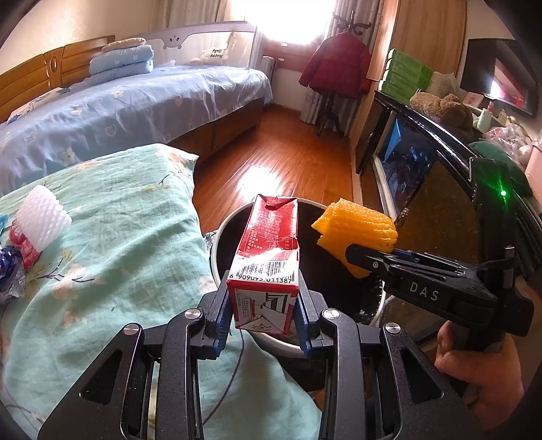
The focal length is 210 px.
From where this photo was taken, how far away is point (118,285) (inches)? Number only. 5.5
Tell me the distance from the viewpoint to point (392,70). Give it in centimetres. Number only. 84.5
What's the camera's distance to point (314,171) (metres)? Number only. 1.365
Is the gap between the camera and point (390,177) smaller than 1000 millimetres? Yes.
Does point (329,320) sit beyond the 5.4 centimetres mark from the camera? Yes.
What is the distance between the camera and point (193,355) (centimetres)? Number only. 6.5
